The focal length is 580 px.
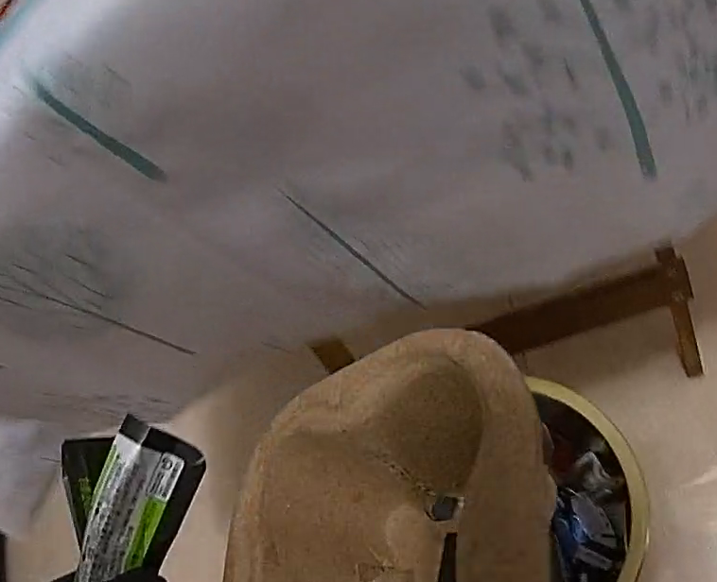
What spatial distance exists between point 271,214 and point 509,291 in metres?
0.118

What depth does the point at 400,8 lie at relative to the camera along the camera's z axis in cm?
13.8

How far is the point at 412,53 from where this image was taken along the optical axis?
151 millimetres

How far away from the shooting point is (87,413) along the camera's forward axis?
337 millimetres

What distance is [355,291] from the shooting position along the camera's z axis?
25.5 centimetres

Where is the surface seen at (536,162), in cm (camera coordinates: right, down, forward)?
(5.9, -4.5, 18.8)

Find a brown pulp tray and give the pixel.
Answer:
[345,504]

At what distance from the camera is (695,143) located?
182 mm

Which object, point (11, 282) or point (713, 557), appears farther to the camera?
point (713, 557)

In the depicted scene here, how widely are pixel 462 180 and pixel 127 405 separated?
24.9 centimetres

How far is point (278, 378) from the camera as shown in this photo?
37.76 inches

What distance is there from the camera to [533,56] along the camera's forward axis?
15.0cm

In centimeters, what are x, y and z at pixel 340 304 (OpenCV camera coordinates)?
(-0.8, 0.6, 26.4)

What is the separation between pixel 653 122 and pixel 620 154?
0.057 ft

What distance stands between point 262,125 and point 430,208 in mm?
71

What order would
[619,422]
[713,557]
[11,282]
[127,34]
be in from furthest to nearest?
1. [619,422]
2. [713,557]
3. [11,282]
4. [127,34]

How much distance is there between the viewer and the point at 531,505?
80mm

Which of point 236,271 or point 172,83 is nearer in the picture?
point 172,83
